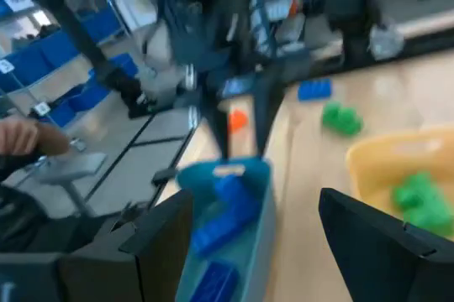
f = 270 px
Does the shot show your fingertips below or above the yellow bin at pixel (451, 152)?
Below.
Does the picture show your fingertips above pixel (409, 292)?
Yes.
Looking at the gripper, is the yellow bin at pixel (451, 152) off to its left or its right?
Right.
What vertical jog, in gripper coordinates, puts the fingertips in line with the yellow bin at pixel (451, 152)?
0.042 meters down.
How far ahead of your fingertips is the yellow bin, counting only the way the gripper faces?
0.165 meters.
